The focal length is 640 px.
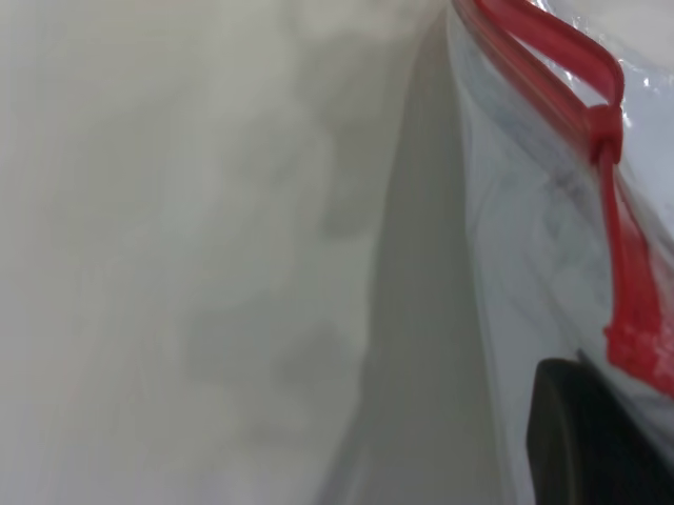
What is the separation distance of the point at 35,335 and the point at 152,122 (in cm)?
10.4

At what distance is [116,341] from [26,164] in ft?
0.290

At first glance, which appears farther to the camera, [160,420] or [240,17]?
[240,17]

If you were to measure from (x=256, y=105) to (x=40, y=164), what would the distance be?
9.5 cm

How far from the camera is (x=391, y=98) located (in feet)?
1.008

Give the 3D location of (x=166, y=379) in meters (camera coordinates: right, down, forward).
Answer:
(-0.065, 0.044, 0.240)

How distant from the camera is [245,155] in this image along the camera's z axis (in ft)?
0.937

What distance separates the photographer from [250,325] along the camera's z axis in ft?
0.826

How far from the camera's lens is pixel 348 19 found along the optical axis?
1.074 feet

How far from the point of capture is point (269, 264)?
0.264 m

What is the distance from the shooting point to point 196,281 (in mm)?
257

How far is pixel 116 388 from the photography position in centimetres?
23.6

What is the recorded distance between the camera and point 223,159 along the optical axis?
284mm

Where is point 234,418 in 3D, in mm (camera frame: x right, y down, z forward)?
(-40, 58, 236)

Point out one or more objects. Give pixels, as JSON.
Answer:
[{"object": "bag", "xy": [528, 263]}, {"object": "zipper", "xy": [621, 263]}]

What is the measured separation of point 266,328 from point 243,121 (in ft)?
0.329

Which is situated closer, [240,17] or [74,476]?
[74,476]
